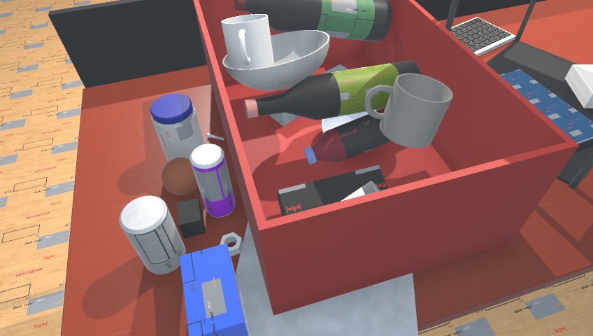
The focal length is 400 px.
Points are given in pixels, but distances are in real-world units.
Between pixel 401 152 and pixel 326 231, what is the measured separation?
15.30 inches

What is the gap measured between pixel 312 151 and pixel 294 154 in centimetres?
10.3

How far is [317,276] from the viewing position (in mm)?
524

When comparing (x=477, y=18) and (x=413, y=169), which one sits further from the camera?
(x=477, y=18)

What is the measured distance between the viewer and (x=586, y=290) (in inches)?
60.17

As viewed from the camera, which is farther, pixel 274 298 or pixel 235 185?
pixel 235 185

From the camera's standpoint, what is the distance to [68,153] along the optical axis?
6.932 feet

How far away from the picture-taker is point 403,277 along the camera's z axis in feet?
1.992

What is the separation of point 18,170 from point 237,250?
76.48 inches

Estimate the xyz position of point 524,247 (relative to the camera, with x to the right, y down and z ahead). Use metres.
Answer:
(0.367, 0.128, 0.638)

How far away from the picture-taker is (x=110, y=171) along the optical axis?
774 millimetres

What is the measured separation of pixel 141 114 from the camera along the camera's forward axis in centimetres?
89.0

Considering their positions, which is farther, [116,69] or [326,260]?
[116,69]

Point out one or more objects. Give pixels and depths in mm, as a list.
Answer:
- bowl [283, 53]: 786 mm
- ball [179, 176]: 682 mm
- can [152, 234]: 544 mm

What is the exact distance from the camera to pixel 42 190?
6.382 ft

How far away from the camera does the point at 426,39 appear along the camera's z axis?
28.51 inches

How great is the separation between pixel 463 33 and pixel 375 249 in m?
0.788

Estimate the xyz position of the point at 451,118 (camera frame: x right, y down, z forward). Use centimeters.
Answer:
(27.7, -8.8, 70.8)
